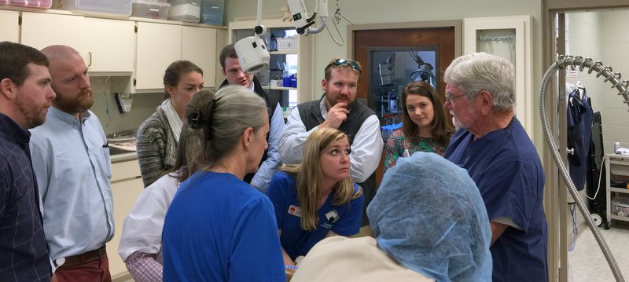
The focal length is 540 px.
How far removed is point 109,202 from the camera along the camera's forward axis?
2174 millimetres

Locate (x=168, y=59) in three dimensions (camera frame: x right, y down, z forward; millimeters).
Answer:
(-1225, -687, 4535)

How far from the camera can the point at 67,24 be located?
3807 mm

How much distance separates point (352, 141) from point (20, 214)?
1401 millimetres

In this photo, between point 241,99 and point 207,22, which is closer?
point 241,99

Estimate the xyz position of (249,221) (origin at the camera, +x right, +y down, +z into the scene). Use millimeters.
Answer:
(-140, 175, 1164)

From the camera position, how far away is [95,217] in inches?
80.9

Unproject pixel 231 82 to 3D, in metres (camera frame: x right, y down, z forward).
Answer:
(-0.40, -0.29, 2.61)

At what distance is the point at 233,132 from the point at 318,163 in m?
0.95

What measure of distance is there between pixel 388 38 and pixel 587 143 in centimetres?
232

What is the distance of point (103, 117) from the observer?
14.7 feet

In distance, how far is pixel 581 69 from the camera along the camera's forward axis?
1648 millimetres

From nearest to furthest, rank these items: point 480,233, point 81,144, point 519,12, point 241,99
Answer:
point 480,233 → point 241,99 → point 81,144 → point 519,12

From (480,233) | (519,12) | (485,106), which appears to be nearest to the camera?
(480,233)

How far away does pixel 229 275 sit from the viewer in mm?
1170

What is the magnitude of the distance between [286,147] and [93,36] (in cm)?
228

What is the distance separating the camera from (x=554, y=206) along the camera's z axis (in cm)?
368

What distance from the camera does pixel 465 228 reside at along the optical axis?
1017 millimetres

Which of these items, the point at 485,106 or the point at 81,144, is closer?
the point at 485,106

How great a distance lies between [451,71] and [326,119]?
0.83 meters

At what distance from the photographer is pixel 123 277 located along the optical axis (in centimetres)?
396

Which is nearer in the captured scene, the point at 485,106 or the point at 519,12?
the point at 485,106

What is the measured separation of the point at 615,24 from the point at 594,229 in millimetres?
5172
